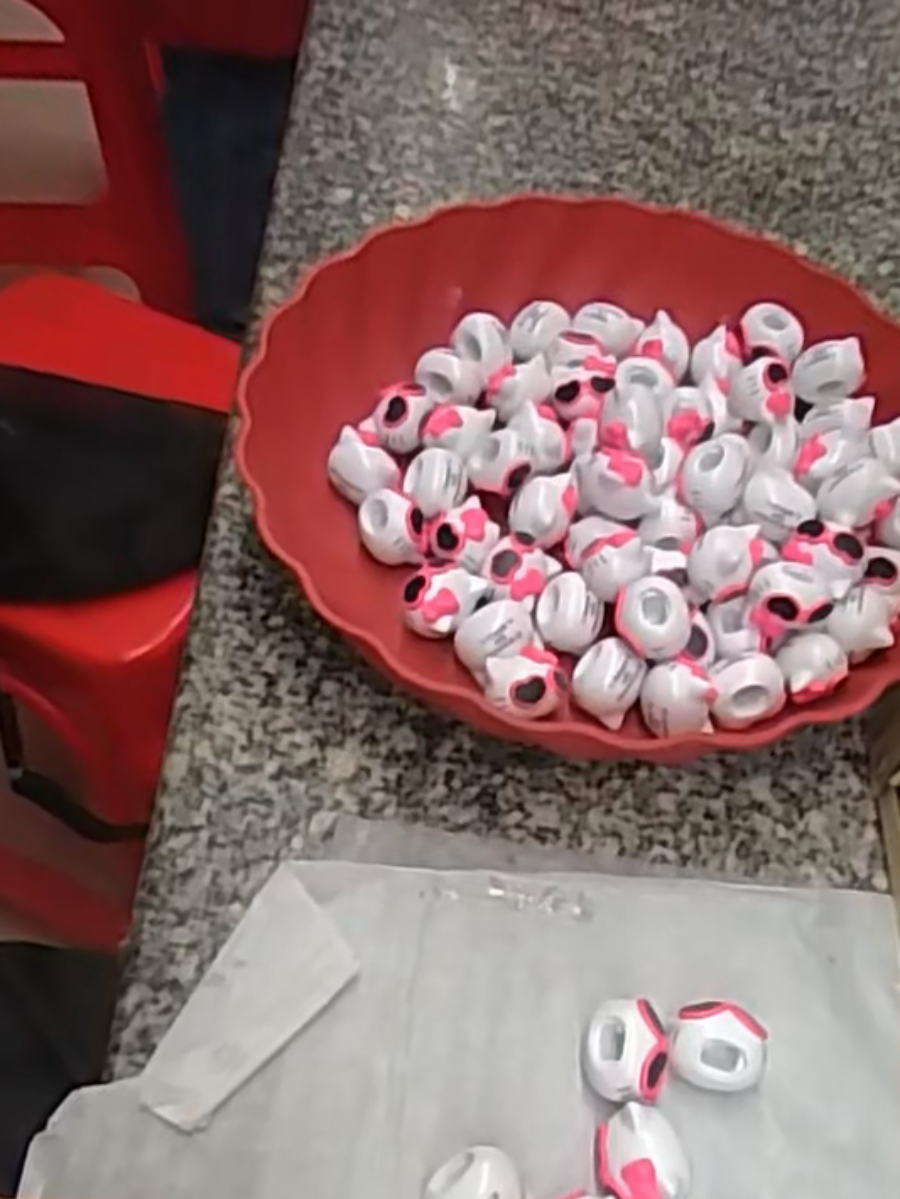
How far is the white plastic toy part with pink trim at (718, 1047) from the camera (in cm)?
30.0
